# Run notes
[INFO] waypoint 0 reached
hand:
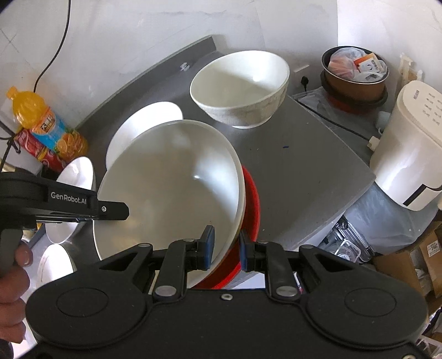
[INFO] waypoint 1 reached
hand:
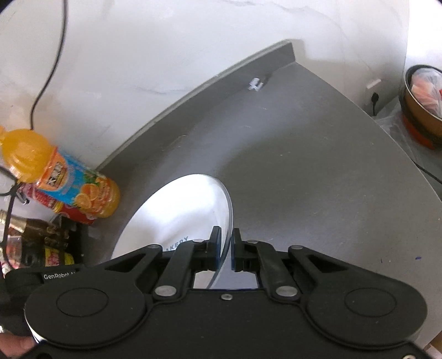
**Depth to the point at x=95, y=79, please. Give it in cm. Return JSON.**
{"result_cm": 23.9}

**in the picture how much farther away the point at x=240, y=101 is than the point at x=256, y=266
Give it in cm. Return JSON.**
{"result_cm": 25.1}

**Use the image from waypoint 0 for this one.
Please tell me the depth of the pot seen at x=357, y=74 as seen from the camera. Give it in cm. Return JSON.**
{"result_cm": 45.7}

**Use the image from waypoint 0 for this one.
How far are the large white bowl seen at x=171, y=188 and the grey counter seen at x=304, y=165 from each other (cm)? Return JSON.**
{"result_cm": 17.4}

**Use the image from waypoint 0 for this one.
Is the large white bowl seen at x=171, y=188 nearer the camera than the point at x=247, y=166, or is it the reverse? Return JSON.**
{"result": "large white bowl seen at x=171, y=188"}

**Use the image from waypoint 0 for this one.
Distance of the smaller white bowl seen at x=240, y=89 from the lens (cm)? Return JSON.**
{"result_cm": 34.5}

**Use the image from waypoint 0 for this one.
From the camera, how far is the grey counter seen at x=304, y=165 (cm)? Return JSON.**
{"result_cm": 26.4}

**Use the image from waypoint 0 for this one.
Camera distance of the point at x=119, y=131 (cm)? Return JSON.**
{"result_cm": 38.0}

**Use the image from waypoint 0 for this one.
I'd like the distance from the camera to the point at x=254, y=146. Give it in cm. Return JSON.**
{"result_cm": 30.1}

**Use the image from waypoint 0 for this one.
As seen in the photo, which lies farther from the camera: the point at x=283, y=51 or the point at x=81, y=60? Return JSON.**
{"result": "point at x=283, y=51"}

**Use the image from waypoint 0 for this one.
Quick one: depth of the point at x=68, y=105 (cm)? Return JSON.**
{"result_cm": 39.1}

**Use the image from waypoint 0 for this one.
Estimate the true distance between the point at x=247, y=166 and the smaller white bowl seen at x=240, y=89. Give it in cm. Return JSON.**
{"result_cm": 15.9}

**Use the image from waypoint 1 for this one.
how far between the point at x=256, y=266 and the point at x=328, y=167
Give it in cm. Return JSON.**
{"result_cm": 19.2}

